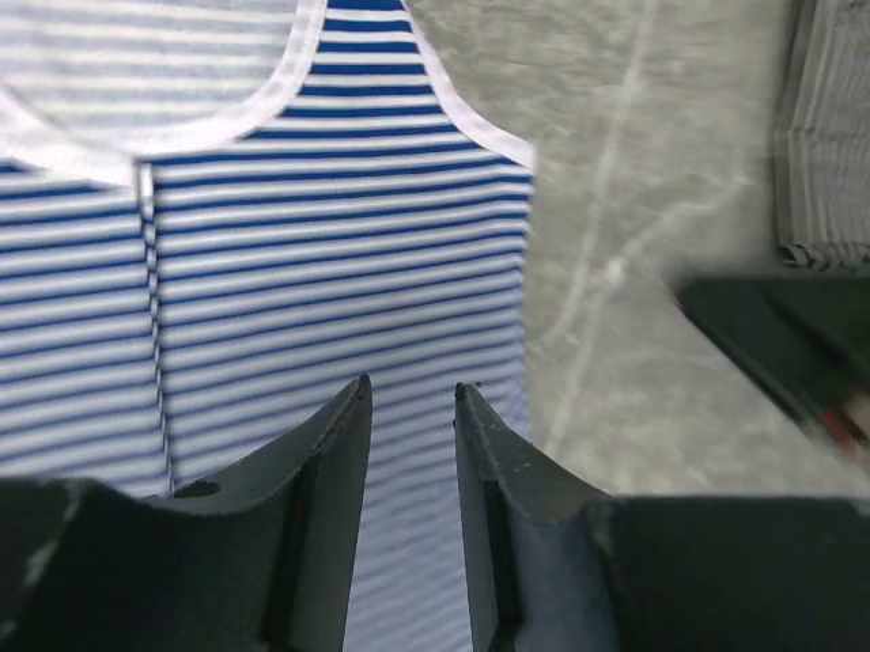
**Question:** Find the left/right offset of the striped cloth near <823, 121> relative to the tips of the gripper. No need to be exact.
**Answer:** 29 cm to the right

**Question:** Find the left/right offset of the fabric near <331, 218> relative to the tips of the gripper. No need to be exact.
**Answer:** 4 cm to the left

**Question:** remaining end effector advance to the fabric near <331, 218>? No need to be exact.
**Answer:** 12 cm

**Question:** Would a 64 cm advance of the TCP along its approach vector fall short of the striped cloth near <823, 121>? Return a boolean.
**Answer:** false

